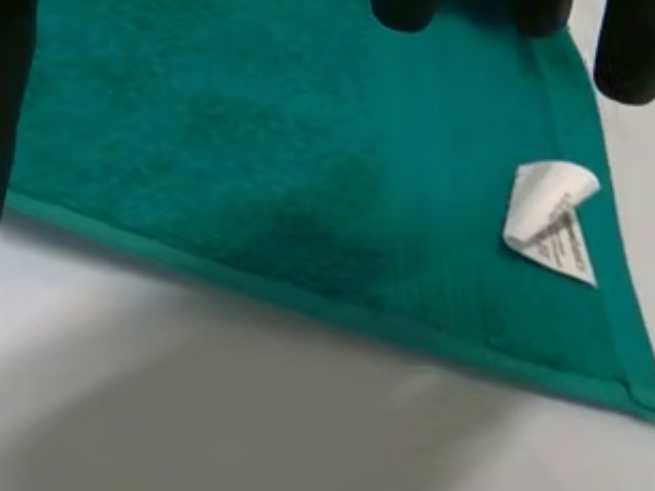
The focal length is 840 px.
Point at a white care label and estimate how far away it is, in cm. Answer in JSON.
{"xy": [543, 230], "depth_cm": 31.3}
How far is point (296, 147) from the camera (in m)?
0.281
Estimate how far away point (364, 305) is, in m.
0.254
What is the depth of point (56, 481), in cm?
18.2
